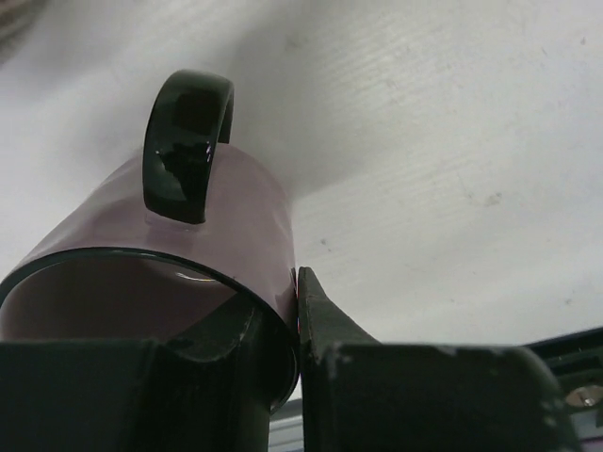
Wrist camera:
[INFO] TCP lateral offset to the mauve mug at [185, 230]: Left by 2.5 centimeters.
